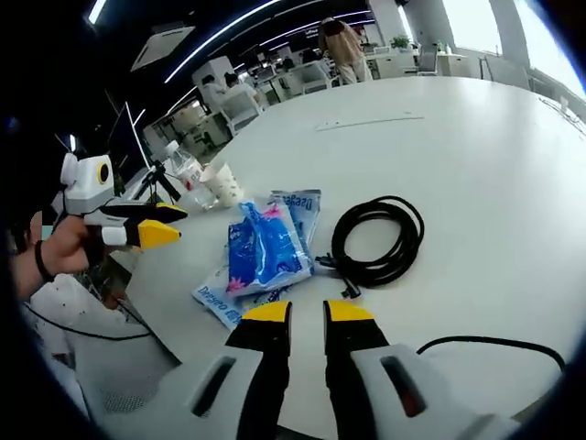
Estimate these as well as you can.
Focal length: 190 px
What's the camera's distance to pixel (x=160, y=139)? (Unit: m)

The z-distance from the camera to pixel (x=160, y=139) is 3.767 m.

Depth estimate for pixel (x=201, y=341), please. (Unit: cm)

The distance between the lens and pixel (x=201, y=341) is 18.9 cm.

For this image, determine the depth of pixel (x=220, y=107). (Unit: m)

The distance from the camera to pixel (x=220, y=107) is 2.083 m.

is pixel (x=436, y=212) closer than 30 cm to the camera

yep

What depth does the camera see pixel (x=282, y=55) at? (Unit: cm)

The camera sees pixel (x=282, y=55) at a depth of 267.5 cm.

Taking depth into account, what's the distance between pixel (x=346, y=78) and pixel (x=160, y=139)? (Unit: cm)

The Euclidean distance from pixel (x=346, y=78) to pixel (x=160, y=139) measures 458.4 cm.

